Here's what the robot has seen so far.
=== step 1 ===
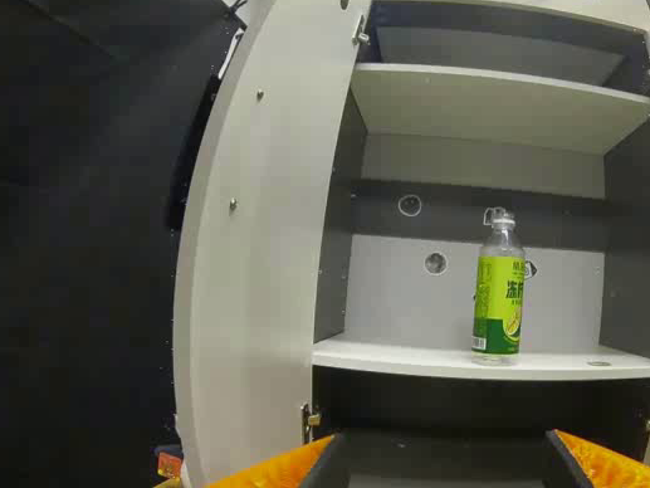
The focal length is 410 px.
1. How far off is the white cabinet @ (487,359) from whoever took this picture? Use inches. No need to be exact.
About 17 inches
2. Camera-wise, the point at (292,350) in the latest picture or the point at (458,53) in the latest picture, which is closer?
The point at (292,350) in the latest picture
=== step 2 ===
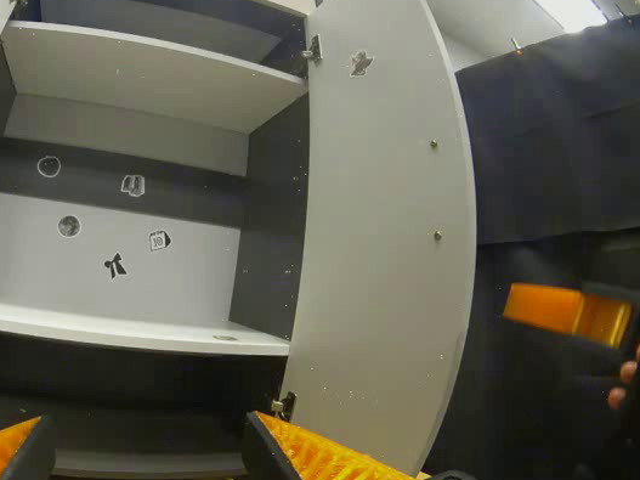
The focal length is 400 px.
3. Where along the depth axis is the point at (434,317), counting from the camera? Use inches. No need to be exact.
About 13 inches
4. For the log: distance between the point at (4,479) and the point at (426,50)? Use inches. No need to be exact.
About 19 inches
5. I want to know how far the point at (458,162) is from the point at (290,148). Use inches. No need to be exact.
About 13 inches
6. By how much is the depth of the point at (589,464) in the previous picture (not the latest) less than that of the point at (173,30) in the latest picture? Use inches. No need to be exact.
19 inches
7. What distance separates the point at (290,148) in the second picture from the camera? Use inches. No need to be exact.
About 24 inches
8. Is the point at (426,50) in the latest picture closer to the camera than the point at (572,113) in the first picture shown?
Yep
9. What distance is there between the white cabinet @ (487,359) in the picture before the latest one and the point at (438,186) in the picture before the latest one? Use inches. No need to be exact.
About 15 inches
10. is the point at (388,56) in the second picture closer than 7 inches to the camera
Nope
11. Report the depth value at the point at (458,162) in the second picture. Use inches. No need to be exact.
About 13 inches
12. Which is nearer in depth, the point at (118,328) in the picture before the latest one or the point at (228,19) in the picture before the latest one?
The point at (118,328) in the picture before the latest one
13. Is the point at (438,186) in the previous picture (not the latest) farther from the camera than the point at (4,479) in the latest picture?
Yep
